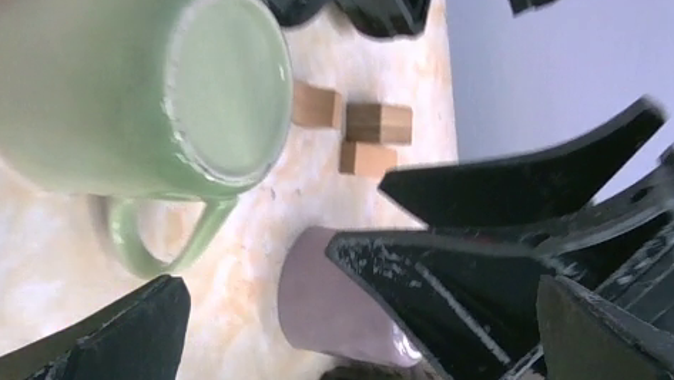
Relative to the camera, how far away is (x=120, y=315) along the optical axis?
113 mm

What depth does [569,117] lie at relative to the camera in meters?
0.688

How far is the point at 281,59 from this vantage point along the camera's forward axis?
0.810 ft

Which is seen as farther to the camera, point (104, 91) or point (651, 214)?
point (104, 91)

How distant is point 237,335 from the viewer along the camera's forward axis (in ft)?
1.235

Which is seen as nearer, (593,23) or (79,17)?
(79,17)

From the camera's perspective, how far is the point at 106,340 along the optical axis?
10.3 cm

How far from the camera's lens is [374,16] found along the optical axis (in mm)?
429

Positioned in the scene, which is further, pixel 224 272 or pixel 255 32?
pixel 224 272

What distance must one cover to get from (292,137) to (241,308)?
0.118 meters

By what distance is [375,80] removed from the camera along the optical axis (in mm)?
514

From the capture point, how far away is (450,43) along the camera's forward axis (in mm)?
714

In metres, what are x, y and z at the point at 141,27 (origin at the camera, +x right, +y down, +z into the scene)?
(-0.061, -0.051, 0.197)

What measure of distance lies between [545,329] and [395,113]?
35.4 cm

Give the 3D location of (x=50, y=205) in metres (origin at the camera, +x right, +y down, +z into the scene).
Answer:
(-0.120, 0.007, 0.262)

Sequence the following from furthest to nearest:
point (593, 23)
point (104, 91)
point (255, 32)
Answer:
point (593, 23)
point (255, 32)
point (104, 91)

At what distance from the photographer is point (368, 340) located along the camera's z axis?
15.37 inches

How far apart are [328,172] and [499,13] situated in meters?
0.339

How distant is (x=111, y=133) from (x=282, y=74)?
0.072 m

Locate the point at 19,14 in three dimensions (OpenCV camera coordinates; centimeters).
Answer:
(-11.7, -6.5, 23.3)

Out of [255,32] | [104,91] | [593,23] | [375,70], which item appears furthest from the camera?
[593,23]

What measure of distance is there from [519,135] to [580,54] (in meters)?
0.117

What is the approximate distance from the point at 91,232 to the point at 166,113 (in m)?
0.109
